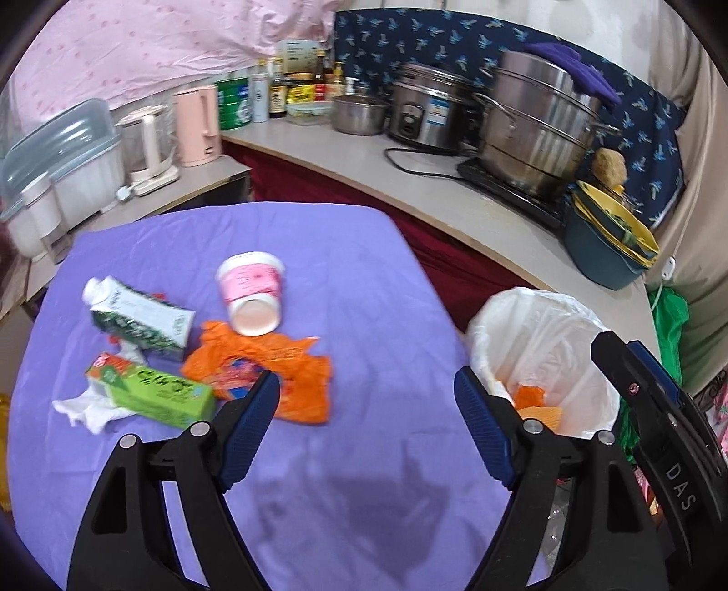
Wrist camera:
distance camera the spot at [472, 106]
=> Approximately 62.0 cm.
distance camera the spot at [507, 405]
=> Approximately 8.1 cm.
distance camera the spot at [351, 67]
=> Approximately 92.2 cm.
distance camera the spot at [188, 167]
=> Approximately 64.1 cm.
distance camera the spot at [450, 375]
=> Approximately 29.8 cm.
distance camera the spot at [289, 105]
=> Approximately 77.9 cm.
